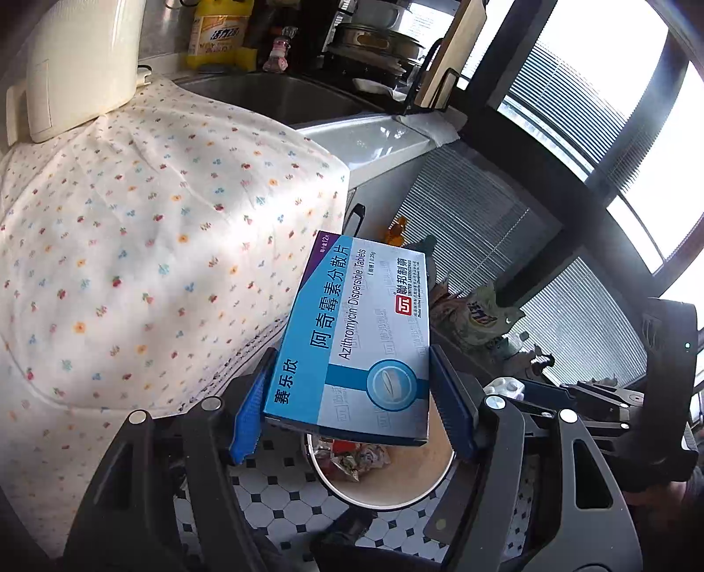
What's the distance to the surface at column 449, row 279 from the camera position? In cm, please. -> 91.7 centimeters
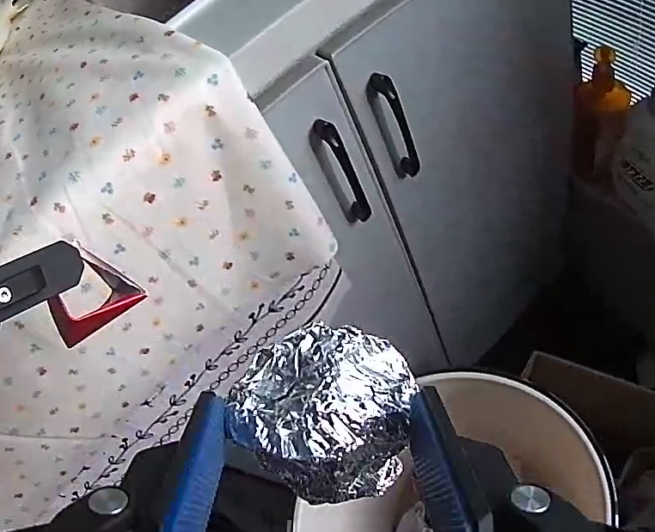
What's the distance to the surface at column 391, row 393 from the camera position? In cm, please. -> 12.1 centimeters
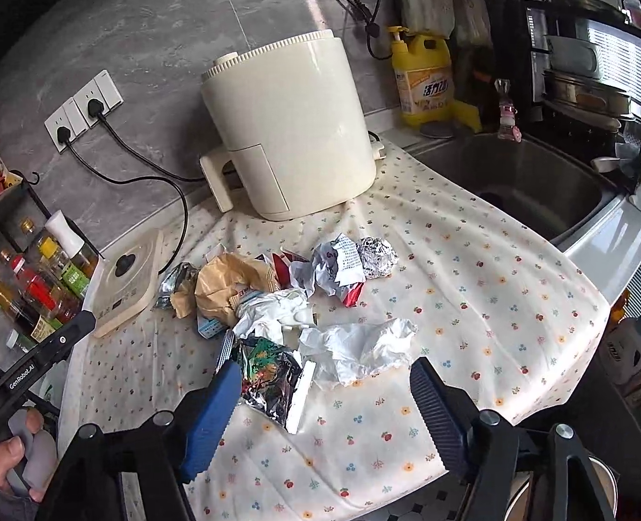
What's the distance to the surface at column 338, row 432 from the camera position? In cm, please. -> 20.2 centimeters
